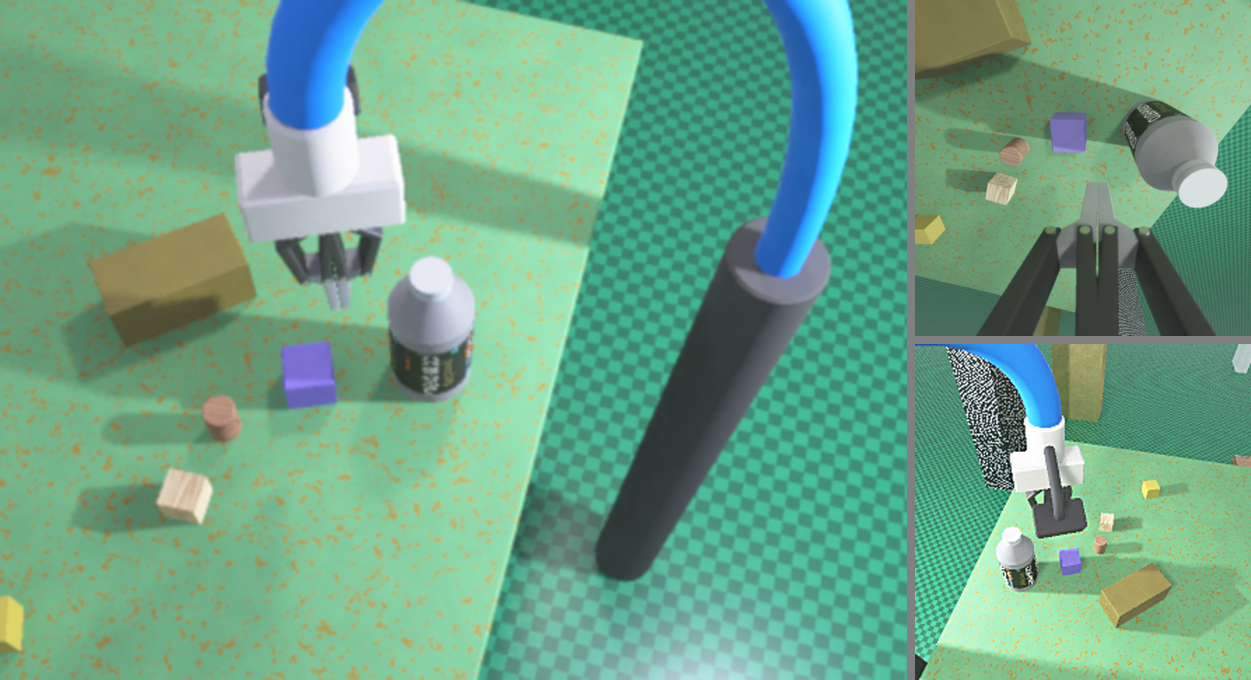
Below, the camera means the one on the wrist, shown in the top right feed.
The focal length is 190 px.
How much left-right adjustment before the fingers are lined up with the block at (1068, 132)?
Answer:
Left 0.032m
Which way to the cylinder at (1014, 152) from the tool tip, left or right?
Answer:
Left
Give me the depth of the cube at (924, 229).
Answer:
About 0.291m
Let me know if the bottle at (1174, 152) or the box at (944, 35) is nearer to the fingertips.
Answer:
The bottle
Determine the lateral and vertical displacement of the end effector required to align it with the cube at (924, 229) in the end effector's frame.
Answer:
Left 0.262m, down 0.143m
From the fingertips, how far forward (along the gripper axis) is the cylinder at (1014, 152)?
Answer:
About 0.105m
